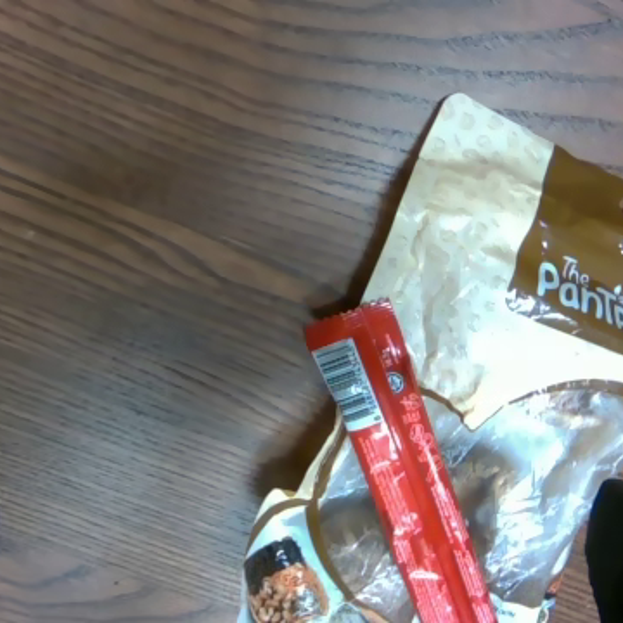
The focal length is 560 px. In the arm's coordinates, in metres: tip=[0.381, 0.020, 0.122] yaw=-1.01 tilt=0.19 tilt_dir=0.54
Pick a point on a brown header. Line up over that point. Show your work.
Brown header: at (611, 256)
Where the gripper would land: (277, 314)
Error right in the picture ≈ 0.115 m
Error up in the picture ≈ 0.028 m
Picture right, in the arm's axes = (cos(yaw), sin(yaw)) = (cos(-1.01), sin(-1.01)) = (0.532, -0.847)
Picture up, in the arm's axes = (-sin(yaw), cos(yaw)) = (0.847, 0.532)
Move = error right × picture right + error up × picture up = 0.115 × (0.532, -0.847) + 0.028 × (0.847, 0.532) = (0.085, -0.083) m
Target = tip + move = (0.381, 0.020) + (0.085, -0.083) = (0.466, -0.063) m
Length of the move = √(0.085² + (-0.083)²) = 0.119 m
Lined up already (within 0.02 m)? 0.119 ≥ 0.02, so no
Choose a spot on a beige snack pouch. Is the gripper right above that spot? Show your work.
Beige snack pouch: at (587, 303)
Where the gripper would land: (277, 314)
Error right in the picture ≈ 0.106 m
Error up in the picture ≈ 0.013 m
Picture right, in the arm's axes = (cos(yaw), sin(yaw)) = (cos(-1.01), sin(-1.01)) = (0.532, -0.847)
Picture up, in the arm's axes = (-sin(yaw), cos(yaw)) = (0.847, 0.532)
Move = error right × picture right + error up × picture up = 0.106 × (0.532, -0.847) + 0.013 × (0.847, 0.532) = (0.067, -0.083) m
Target = tip + move = (0.381, 0.020) + (0.067, -0.083) = (0.448, -0.063) m
Length of the move = √(0.067² + (-0.083)²) = 0.107 m
Lined up (within 0.02 m)? 0.107 ≥ 0.02, so no
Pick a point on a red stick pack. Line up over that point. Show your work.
Red stick pack: at (357, 345)
Where the gripper would land: (277, 314)
Error right in the picture ≈ 0.029 m
Error up in the picture ≈ -0.005 m
Picture right, in the arm's axes = (cos(yaw), sin(yaw)) = (cos(-1.01), sin(-1.01)) = (0.532, -0.847)
Picture up, in the arm's axes = (-sin(yaw), cos(yaw)) = (0.847, 0.532)
Move = error right × picture right + error up × picture up = 0.029 × (0.532, -0.847) + (-0.005) × (0.847, 0.532) = (0.011, -0.027) m
Target = tip + move = (0.381, 0.020) + (0.011, -0.027) = (0.392, -0.007) m
Length of the move = √(0.011² + (-0.027)²) = 0.029 m
Lined up already (within 0.02 m)? 0.029 ≥ 0.02, so no
